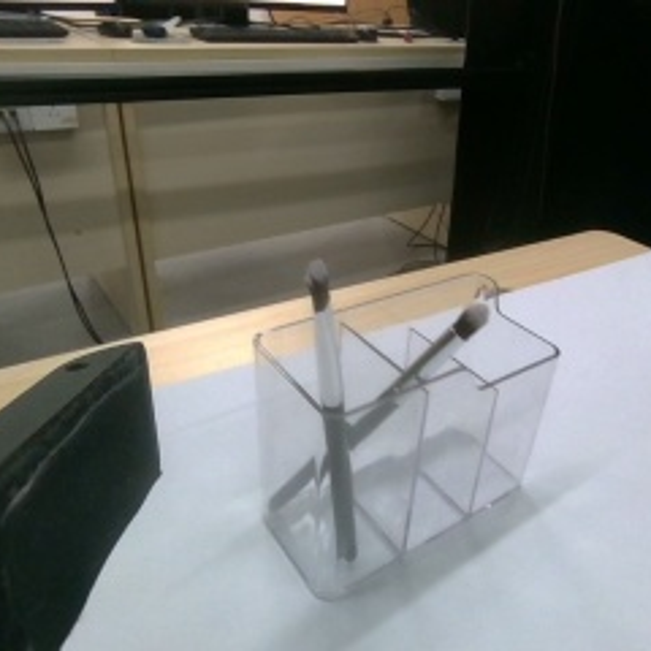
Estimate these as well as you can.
Estimate the organizer's real width, not how big it looks in the image. Round it.
Answer:
0.14m
how far the organizer located at (462, 435) from the dark-handled brush located at (334, 448)
Round it.
Answer:
0.07m
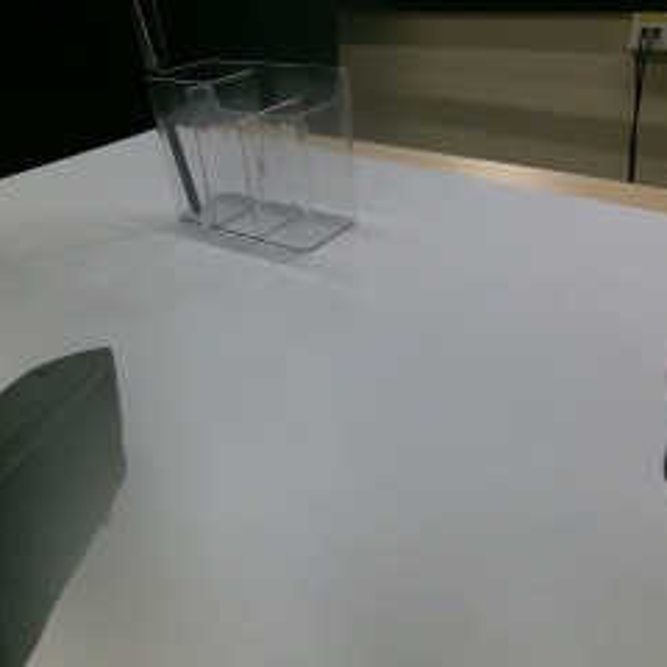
Estimate the organiser's real width, not how big it looks in the image. Round it.
Answer:
0.12m
